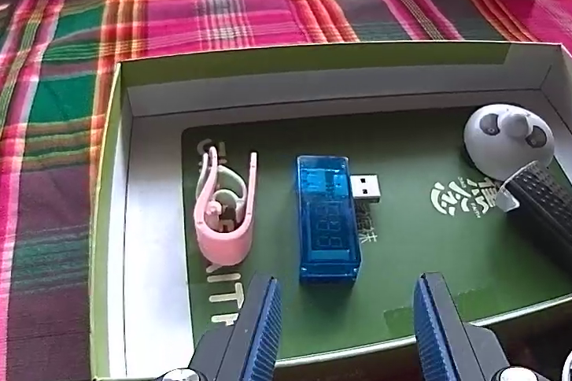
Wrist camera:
Tell me if the blue USB tester at pixel column 326, row 219 is wider than 0.04 metres. Reply YES or NO.
Answer:
NO
